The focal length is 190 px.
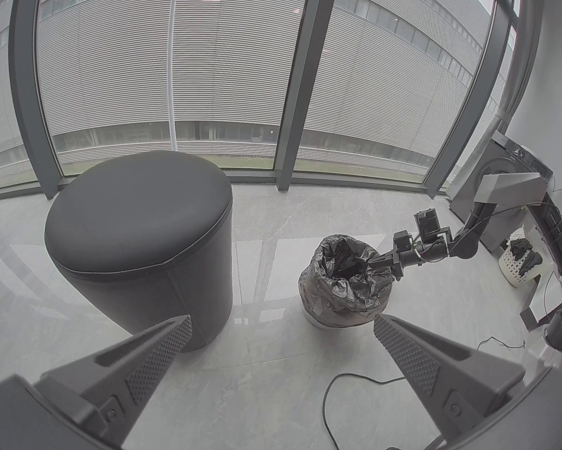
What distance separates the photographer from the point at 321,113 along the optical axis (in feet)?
3.196

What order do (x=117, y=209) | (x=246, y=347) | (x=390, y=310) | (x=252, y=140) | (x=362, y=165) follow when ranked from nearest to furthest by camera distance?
(x=117, y=209)
(x=246, y=347)
(x=390, y=310)
(x=252, y=140)
(x=362, y=165)

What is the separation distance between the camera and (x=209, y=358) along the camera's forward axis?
47.1 centimetres

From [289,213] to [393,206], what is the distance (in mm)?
800

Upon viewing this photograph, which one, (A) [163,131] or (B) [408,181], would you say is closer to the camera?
(A) [163,131]

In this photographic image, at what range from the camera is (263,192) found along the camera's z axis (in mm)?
1080

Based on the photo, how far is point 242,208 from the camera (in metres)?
0.955

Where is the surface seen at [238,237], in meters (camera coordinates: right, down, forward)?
(-0.184, 0.052, 0.820)

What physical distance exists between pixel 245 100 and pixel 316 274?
87.7cm

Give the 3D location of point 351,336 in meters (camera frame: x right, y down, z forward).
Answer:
(0.241, 0.380, 0.588)

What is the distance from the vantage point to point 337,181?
50.46 inches

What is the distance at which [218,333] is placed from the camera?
0.504 m

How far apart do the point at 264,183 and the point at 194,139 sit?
1.564 ft

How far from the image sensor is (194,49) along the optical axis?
2.017 ft

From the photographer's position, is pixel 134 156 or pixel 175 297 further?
pixel 134 156

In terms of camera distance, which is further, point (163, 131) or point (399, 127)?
point (399, 127)

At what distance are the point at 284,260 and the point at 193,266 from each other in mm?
556

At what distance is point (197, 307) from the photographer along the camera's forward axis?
1.017 feet

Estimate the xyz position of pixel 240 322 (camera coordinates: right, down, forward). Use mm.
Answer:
(-129, 308, 567)

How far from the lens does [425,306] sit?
71.0cm

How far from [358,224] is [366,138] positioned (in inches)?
23.42

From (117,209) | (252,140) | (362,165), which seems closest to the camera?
(117,209)

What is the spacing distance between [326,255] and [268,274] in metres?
0.273
